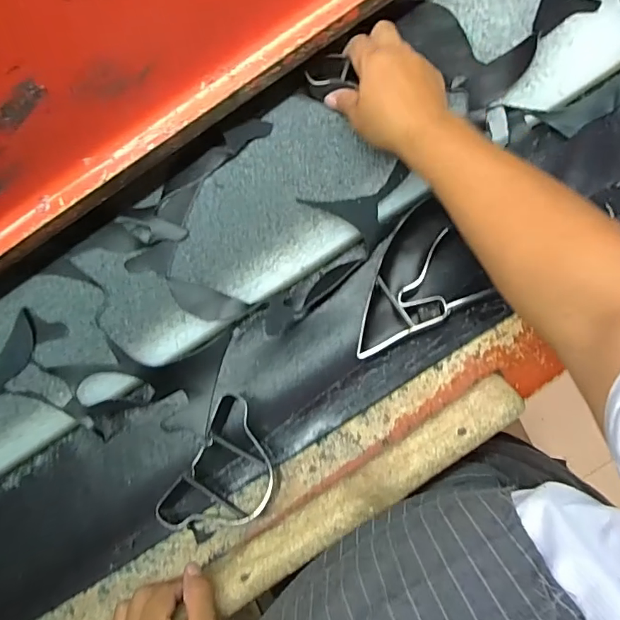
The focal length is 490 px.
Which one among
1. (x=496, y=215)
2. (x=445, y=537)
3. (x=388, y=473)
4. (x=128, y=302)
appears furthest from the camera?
(x=128, y=302)

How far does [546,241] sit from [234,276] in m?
0.278

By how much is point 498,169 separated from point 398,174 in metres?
0.126

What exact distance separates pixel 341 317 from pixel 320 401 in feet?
0.285

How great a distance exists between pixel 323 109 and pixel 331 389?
280 mm

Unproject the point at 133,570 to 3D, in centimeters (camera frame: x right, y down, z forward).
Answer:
(-16.9, 24.9, 46.6)

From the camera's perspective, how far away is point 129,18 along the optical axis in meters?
0.330

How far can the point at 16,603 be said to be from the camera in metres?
0.477

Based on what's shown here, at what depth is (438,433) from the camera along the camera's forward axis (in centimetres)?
43.6

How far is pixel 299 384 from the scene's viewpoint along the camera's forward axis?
0.496m

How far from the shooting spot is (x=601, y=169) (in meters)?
0.483

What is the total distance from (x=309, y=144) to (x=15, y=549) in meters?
0.497

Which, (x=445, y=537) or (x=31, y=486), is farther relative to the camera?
(x=31, y=486)

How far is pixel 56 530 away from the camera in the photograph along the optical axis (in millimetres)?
480

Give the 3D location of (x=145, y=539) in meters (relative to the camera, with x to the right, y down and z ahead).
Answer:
(-0.159, 0.223, 0.471)

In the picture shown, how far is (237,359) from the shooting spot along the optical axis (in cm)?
50.3

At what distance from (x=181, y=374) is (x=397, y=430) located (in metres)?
0.222

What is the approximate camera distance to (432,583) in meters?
0.237

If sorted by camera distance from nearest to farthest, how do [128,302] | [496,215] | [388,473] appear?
[496,215]
[388,473]
[128,302]

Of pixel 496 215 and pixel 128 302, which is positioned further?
pixel 128 302

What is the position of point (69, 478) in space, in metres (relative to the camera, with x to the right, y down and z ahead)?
(-0.242, 0.170, 0.490)

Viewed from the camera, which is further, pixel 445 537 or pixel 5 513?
pixel 5 513

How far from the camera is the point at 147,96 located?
0.399m
